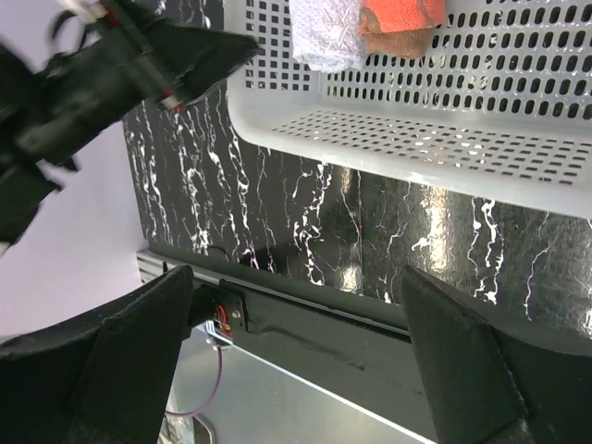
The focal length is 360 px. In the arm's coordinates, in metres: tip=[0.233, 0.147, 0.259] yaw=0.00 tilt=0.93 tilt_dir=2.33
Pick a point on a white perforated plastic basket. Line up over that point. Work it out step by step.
White perforated plastic basket: pixel (484, 117)
Going straight down, the gripper lands at: (483, 195)
Offset right in the picture ≈ -0.005 m
Offset up in the picture ≈ 0.067 m
Picture right, in the arm's axes = (cos(yaw), sin(yaw)) = (cos(0.00), sin(0.00)) = (1.000, 0.000)
Picture up, in the arm's axes = (-sin(yaw), cos(yaw)) = (0.000, 1.000)
Move = offset right × picture right + offset up × picture up = -0.005 × (1.000, 0.000) + 0.067 × (0.000, 1.000) = (-0.005, 0.067) m
Target = tip + move = (0.233, 0.147) + (-0.005, 0.067) = (0.228, 0.214) m
Distance to move = √((-0.005)² + 0.067²) = 0.067 m
Lined up before the move (within 0.02 m)? 0.067 ≥ 0.02, so no
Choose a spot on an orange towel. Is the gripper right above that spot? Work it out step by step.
Orange towel: pixel (395, 27)
Going straight down, the gripper lands at: (483, 195)
Offset right in the picture ≈ -0.055 m
Offset up in the picture ≈ 0.134 m
Picture right, in the arm's axes = (cos(yaw), sin(yaw)) = (cos(0.00), sin(0.00)) = (1.000, 0.000)
Picture up, in the arm's axes = (-sin(yaw), cos(yaw)) = (0.000, 1.000)
Move = offset right × picture right + offset up × picture up = -0.055 × (1.000, 0.000) + 0.134 × (0.000, 1.000) = (-0.055, 0.134) m
Target = tip + move = (0.233, 0.147) + (-0.055, 0.134) = (0.178, 0.281) m
Distance to move = √((-0.055)² + 0.134²) = 0.145 m
Lined up (within 0.02 m)? 0.145 ≥ 0.02, so no
